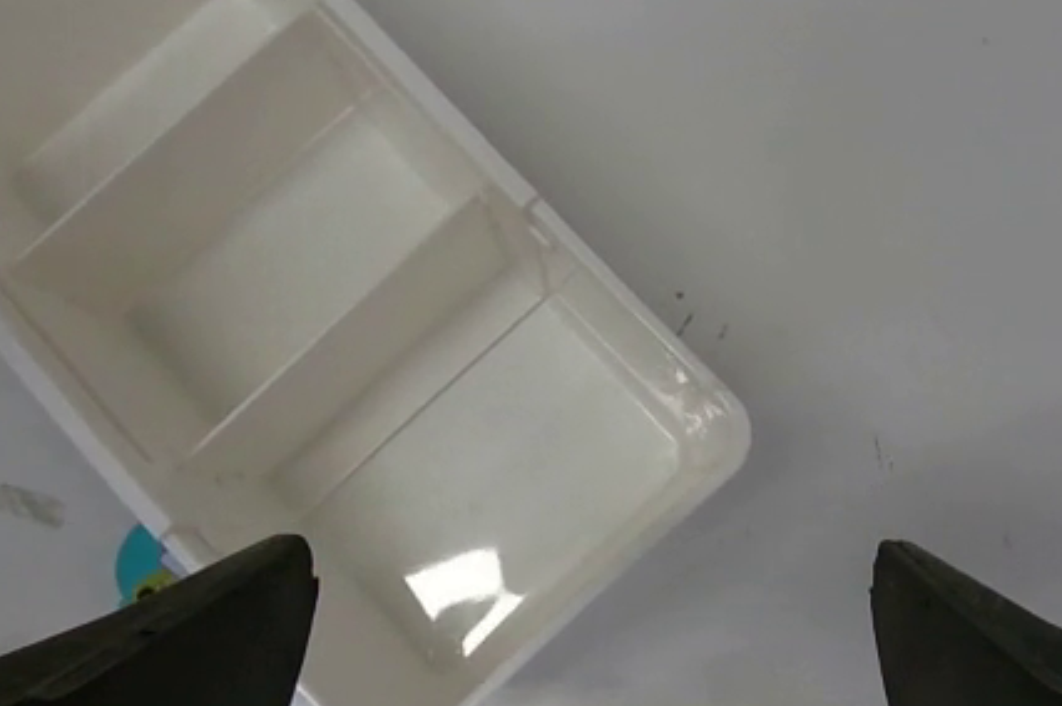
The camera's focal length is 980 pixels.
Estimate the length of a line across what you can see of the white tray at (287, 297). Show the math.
Actual size ≈ 14.3 cm
Opposite edges: (72, 436), (436, 90)
Apparent size = √((436 − 72)² + (436 − 90)²) = 502 px
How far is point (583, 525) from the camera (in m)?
0.36
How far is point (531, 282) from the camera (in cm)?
36.6
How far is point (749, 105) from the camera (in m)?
0.38
